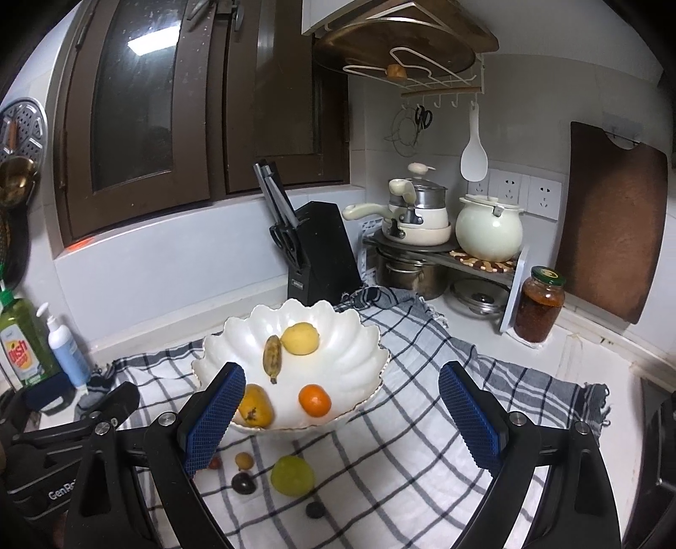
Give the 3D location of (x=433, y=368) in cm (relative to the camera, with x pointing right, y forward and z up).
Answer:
(15.9, 39.3, -15.5)

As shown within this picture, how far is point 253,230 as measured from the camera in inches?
21.31

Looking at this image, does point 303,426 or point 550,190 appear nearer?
point 303,426

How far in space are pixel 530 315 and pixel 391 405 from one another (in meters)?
0.341

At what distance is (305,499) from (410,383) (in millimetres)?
238

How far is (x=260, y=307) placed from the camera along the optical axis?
46.7 cm

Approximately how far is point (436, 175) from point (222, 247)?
1.944ft

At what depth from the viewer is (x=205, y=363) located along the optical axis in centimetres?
34.2

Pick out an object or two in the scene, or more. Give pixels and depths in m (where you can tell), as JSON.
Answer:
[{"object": "white pot", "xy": [490, 230], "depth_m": 0.460}, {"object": "small orange", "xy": [315, 399], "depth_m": 0.297}, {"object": "white scalloped bowl", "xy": [359, 338], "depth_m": 0.420}, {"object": "cutting board", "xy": [613, 228]}, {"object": "jar", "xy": [539, 310], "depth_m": 0.399}, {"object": "green apple", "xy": [292, 474], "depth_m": 0.204}]

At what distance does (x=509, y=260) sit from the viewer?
49.8cm

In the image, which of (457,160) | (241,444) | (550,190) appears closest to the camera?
(241,444)

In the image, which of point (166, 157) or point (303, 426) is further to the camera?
point (166, 157)

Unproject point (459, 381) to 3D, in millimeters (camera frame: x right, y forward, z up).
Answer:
(47, 87, -40)

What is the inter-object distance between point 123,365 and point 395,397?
0.519 meters

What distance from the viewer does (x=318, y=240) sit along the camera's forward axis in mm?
508

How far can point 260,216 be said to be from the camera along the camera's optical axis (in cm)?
54.1

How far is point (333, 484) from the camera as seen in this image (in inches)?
8.87

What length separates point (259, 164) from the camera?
0.439 metres
